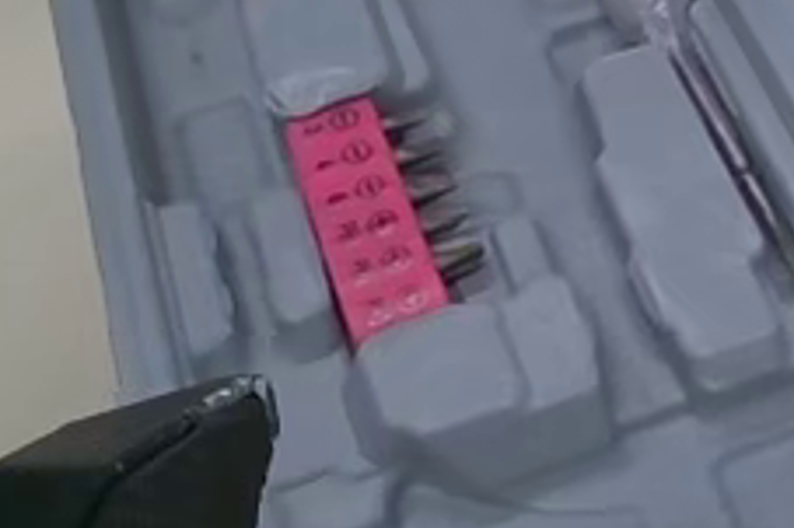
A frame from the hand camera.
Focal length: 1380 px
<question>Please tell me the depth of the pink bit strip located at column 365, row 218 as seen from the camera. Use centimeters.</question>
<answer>That's 21.8 centimeters.</answer>
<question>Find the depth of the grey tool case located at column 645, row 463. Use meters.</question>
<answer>Somewhere near 0.201 meters.</answer>
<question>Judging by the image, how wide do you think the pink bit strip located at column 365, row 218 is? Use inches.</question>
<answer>roughly 0.6 inches</answer>
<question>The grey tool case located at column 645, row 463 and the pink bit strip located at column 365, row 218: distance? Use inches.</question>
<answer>It's about 2.3 inches.</answer>
